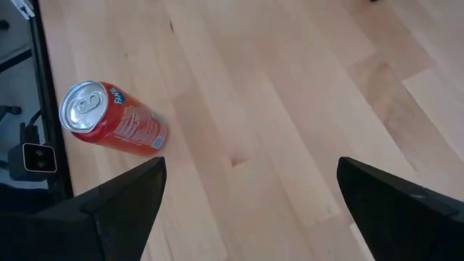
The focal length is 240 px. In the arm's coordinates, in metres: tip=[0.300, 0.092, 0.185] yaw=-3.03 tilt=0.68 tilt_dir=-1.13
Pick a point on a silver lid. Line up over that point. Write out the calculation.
Silver lid: pixel (84, 104)
Going straight down, the gripper lands at: (282, 188)
Error right in the image ≈ -0.177 m
Error up in the image ≈ 0.077 m
Image right, in the arm's axes = (cos(yaw), sin(yaw)) = (cos(-3.03), sin(-3.03)) = (-0.994, -0.111)
Image up, in the arm's axes = (-sin(yaw), cos(yaw)) = (0.111, -0.994)
Move = error right × image right + error up × image up = -0.177 × (-0.994, -0.111) + 0.077 × (0.111, -0.994) = (0.184, -0.057) m
New position = tip + move = (0.300, 0.092) + (0.184, -0.057) = (0.484, 0.035) m
Distance to move = √(0.184² + (-0.057)²) = 0.193 m
Lined up before the move (within 0.02 m)? 0.193 ≥ 0.02, so no
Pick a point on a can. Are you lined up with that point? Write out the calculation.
Can: pixel (110, 120)
Going straight down, the gripper lands at: (282, 188)
Error right in the image ≈ -0.152 m
Error up in the image ≈ 0.061 m
Image right, in the arm's axes = (cos(yaw), sin(yaw)) = (cos(-3.03), sin(-3.03)) = (-0.994, -0.111)
Image up, in the arm's axes = (-sin(yaw), cos(yaw)) = (0.111, -0.994)
Move = error right × image right + error up × image up = -0.152 × (-0.994, -0.111) + 0.061 × (0.111, -0.994) = (0.158, -0.044) m
New position = tip + move = (0.300, 0.092) + (0.158, -0.044) = (0.458, 0.048) m
Distance to move = √(0.158² + (-0.044)²) = 0.164 m
Lined up (within 0.02 m)? 0.164 ≥ 0.02, so no
